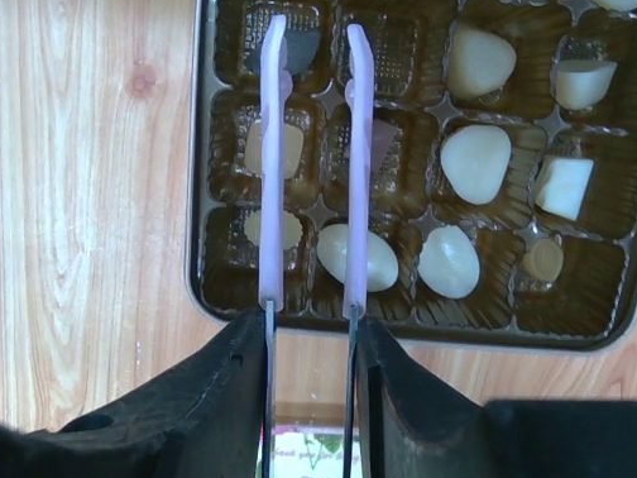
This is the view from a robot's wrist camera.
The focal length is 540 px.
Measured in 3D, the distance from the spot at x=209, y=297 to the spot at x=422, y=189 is 10.3 centimetres.
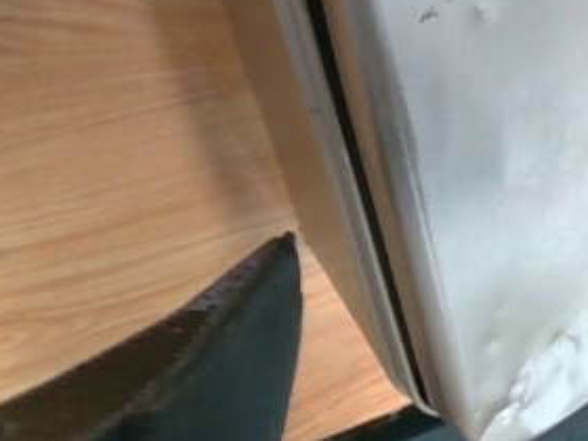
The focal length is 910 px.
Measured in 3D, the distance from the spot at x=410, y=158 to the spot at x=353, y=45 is 2.2 centimetres.
